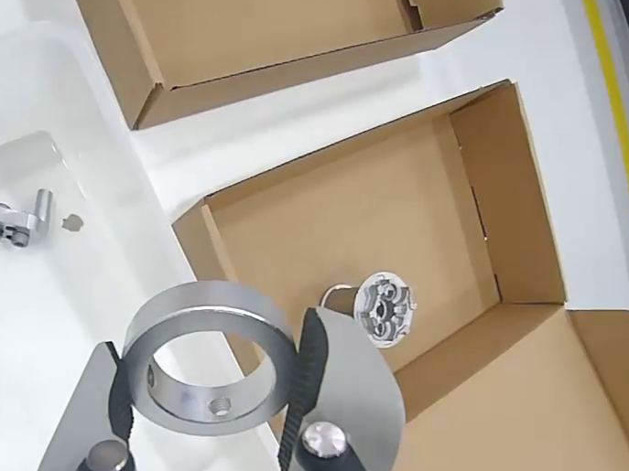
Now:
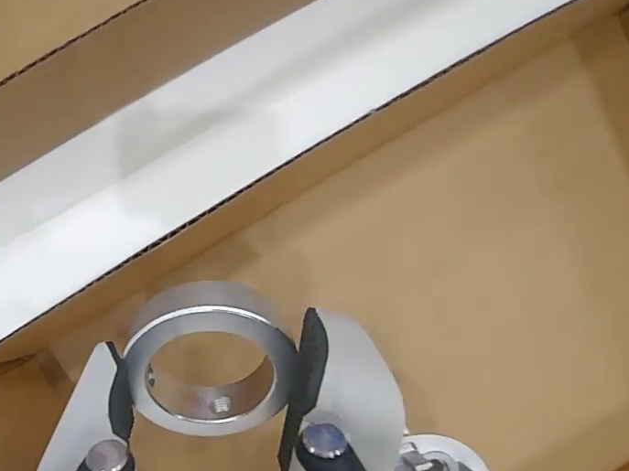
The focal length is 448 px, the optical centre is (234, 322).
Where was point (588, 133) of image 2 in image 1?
[435, 166]
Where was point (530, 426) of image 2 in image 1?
[410, 307]
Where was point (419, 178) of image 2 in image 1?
[369, 171]
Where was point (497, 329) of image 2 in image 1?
[397, 253]
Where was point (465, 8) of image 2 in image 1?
[390, 97]
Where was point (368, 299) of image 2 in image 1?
[344, 227]
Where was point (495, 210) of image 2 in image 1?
[398, 194]
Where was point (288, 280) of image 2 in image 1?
[310, 209]
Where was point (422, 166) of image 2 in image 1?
[370, 166]
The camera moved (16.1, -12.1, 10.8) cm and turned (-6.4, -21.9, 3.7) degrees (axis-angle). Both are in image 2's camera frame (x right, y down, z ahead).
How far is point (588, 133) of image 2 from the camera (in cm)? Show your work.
In image 1: (435, 166)
Lens distortion: too large to triangulate
Depth: about 19.2 cm
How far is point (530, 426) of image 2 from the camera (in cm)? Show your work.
In image 1: (410, 307)
Lens distortion: too large to triangulate
Depth: about 21.1 cm
